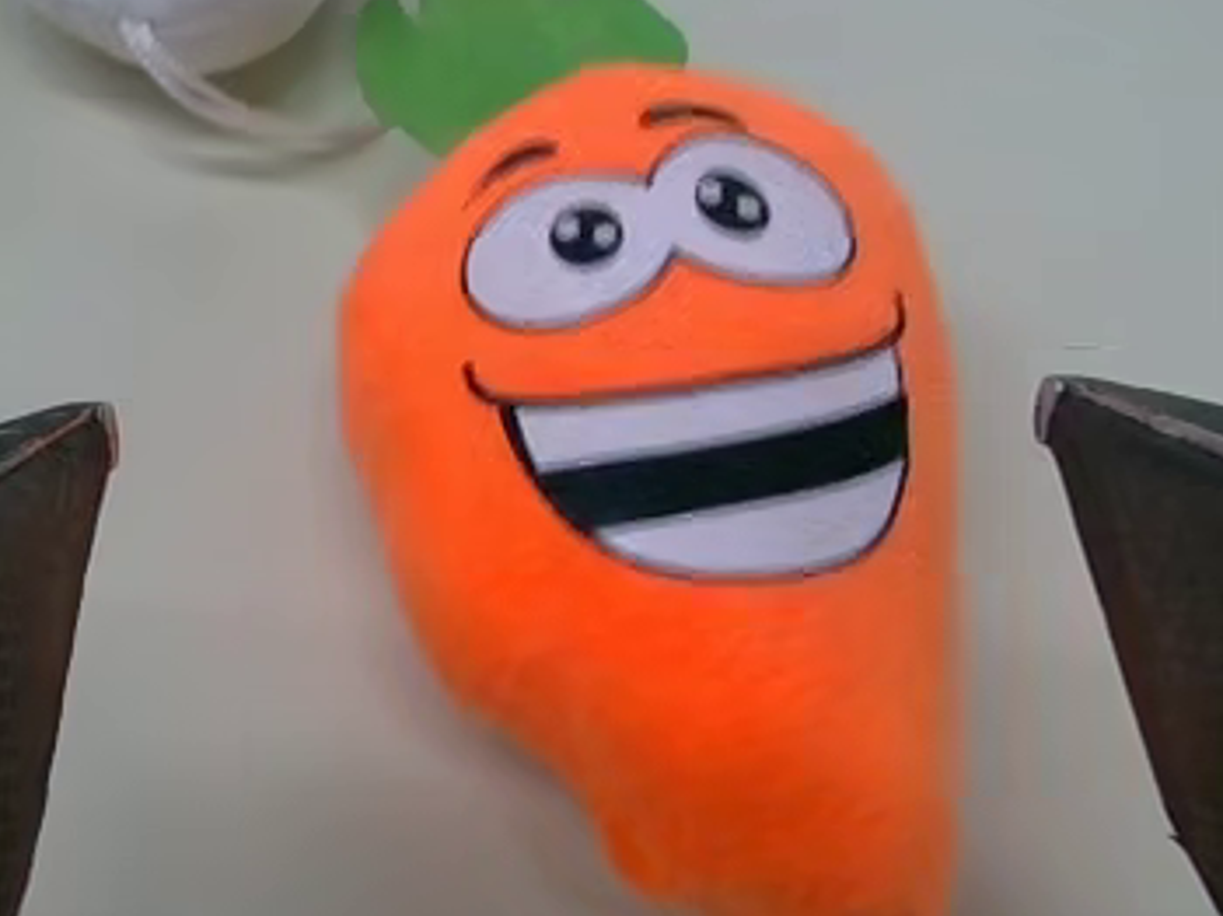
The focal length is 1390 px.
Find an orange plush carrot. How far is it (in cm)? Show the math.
Location: (651, 407)
Opposite edges: (354, 458), (952, 458)
Apparent size = 952 − 354 = 598 px
Actual size ≈ 6.5 cm
Depth = focal length × actual size / apparent size = 1390 × 6.5 / 598 = 15.1 cm
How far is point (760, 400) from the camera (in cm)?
13.9
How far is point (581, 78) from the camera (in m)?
0.17
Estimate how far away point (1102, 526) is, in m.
0.10
